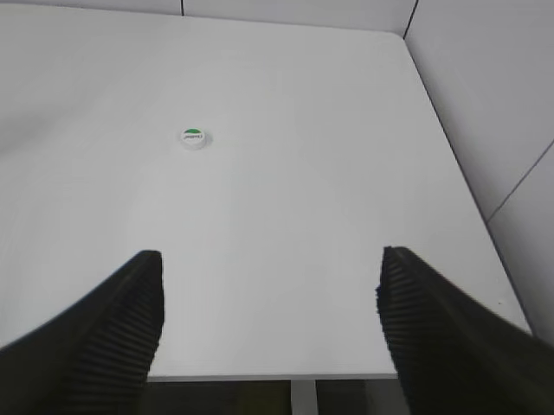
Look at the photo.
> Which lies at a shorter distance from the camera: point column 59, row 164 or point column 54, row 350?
point column 54, row 350
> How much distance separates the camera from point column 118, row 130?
54.8 centimeters
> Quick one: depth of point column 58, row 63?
62.3 centimeters
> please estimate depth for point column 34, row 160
50.1 centimeters
